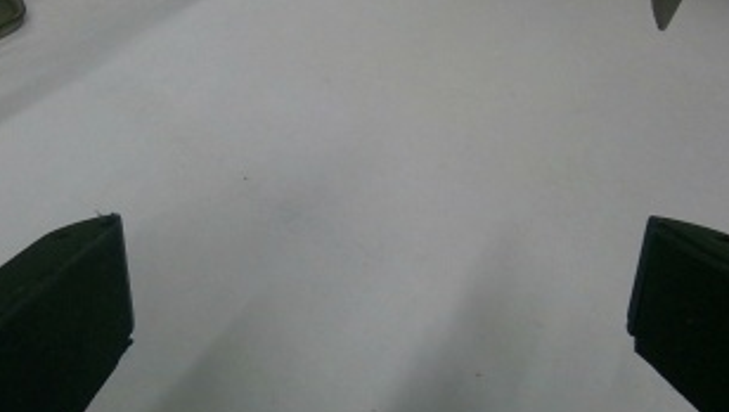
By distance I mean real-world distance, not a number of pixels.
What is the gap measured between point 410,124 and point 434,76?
28mm

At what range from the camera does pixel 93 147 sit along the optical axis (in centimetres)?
14.5

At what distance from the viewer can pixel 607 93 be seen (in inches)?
8.09

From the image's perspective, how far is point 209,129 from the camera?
15.7cm

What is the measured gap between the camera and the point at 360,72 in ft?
0.61

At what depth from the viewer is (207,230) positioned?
13.7cm

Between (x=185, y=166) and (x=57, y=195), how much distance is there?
1.36 inches

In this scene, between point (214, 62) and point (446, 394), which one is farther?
point (214, 62)

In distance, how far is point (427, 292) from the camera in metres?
0.14

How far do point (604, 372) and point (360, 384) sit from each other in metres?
0.06

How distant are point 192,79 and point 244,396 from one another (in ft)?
0.34

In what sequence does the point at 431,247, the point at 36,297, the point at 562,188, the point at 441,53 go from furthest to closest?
1. the point at 441,53
2. the point at 562,188
3. the point at 431,247
4. the point at 36,297

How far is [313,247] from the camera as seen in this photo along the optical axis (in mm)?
141

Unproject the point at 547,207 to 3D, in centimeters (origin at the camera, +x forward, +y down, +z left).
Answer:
(16.6, 0.0, -5.8)

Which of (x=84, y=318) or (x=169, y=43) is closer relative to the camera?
(x=84, y=318)

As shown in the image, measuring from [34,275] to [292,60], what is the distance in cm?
13.5

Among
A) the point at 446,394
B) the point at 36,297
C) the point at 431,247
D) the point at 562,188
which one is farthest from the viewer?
the point at 562,188

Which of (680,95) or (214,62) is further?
(680,95)

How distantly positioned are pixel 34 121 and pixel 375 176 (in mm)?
103

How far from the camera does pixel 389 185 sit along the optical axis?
15.8 centimetres

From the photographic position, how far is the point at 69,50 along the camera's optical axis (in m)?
0.16

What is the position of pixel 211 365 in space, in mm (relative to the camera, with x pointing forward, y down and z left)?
(118, 37, 36)

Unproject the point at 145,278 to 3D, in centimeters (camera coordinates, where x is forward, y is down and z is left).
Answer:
(12.6, 1.8, 5.5)
